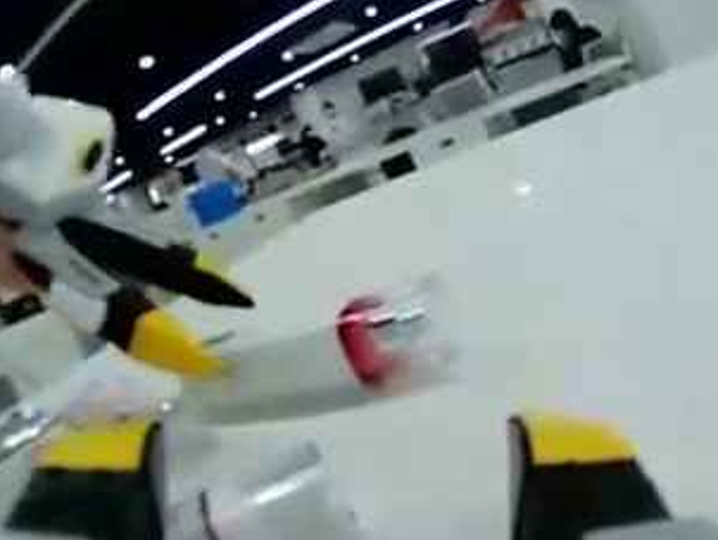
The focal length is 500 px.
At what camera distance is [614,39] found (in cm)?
275.3

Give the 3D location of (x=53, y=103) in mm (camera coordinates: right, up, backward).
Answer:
(-172, 89, -229)

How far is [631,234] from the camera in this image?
261 millimetres

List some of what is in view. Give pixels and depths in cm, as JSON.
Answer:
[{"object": "tall white bottle", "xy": [300, 362], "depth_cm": 23.9}, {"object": "short bottle", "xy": [253, 522], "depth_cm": 13.0}]

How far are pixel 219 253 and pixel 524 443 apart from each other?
3.038 m

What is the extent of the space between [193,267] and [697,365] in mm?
270

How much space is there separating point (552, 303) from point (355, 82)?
5064 millimetres

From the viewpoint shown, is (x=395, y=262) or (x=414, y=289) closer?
(x=414, y=289)

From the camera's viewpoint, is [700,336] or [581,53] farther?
[581,53]

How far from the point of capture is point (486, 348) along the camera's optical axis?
0.745 feet

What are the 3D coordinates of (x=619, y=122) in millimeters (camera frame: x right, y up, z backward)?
(347, 183, -570)

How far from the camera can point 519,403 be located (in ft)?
0.578

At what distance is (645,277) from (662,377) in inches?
3.16

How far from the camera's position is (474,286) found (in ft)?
1.005

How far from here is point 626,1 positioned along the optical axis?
2165 millimetres

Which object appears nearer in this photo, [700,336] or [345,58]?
[700,336]

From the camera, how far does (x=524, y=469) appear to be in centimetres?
8.3

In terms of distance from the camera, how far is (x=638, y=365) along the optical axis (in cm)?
15.8
